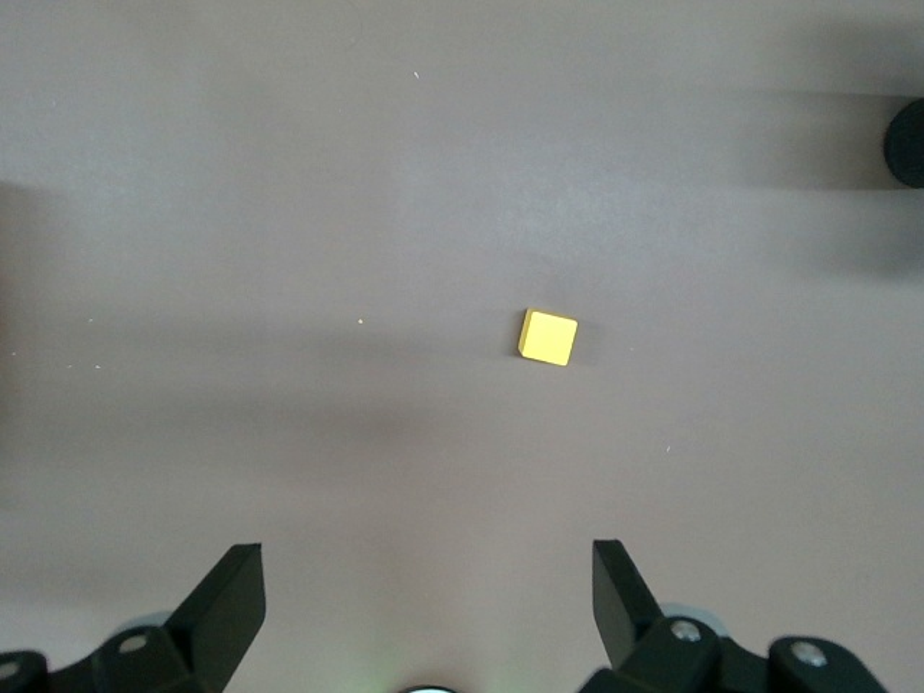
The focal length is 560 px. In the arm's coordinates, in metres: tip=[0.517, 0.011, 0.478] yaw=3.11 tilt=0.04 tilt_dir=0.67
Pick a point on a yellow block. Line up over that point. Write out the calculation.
Yellow block: pixel (546, 338)
Spot straight below the gripper: (464, 341)
Gap right in the picture ≈ 0.088 m
Gap up in the picture ≈ 0.007 m
Picture right, in the arm's axes = (cos(yaw), sin(yaw)) = (cos(3.11), sin(3.11)) = (-1.000, 0.032)
Picture up, in the arm's axes = (-sin(yaw), cos(yaw)) = (-0.032, -1.000)
Move = gap right × picture right + gap up × picture up = 0.088 × (-1.000, 0.032) + 0.007 × (-0.032, -1.000) = (-0.088, -0.004) m
Goal = tip + move = (0.517, 0.011) + (-0.088, -0.004) = (0.429, 0.007) m
Length of the move = √((-0.088)² + (-0.004)²) = 0.088 m
Lined up already (within 0.02 m)? 0.088 ≥ 0.02, so no
